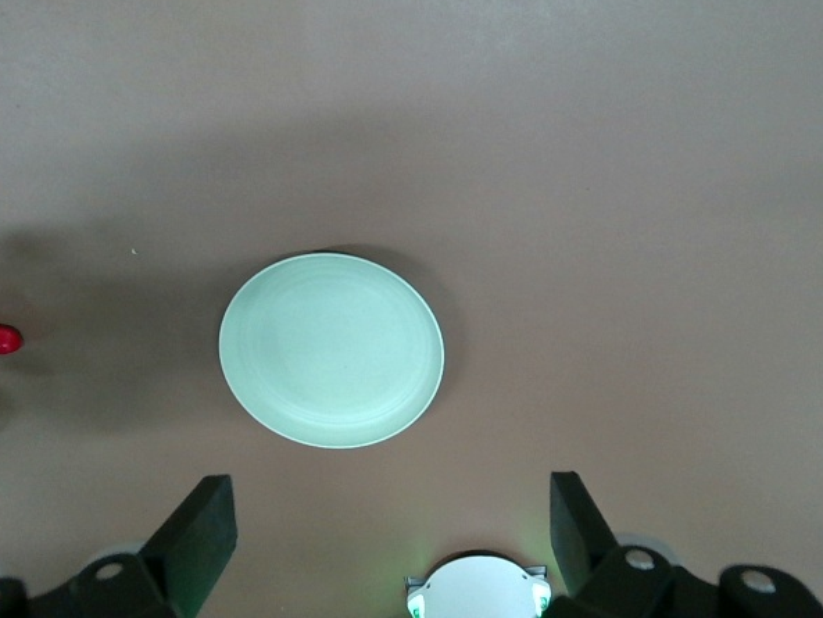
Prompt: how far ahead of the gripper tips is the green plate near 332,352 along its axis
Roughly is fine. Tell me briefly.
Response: Approx. 39 centimeters.

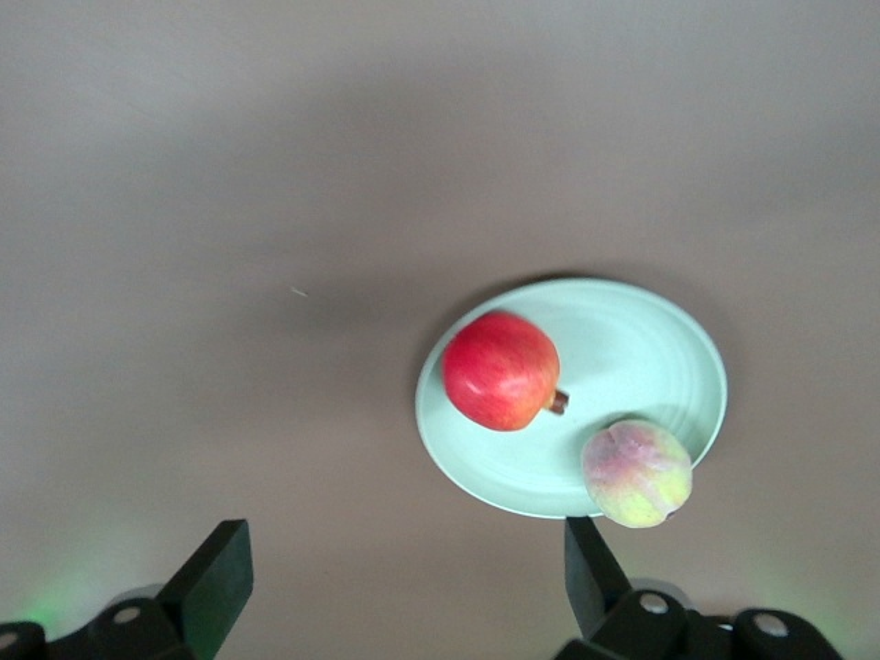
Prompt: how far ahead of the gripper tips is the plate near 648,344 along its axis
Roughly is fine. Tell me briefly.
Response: Approx. 22 centimeters.

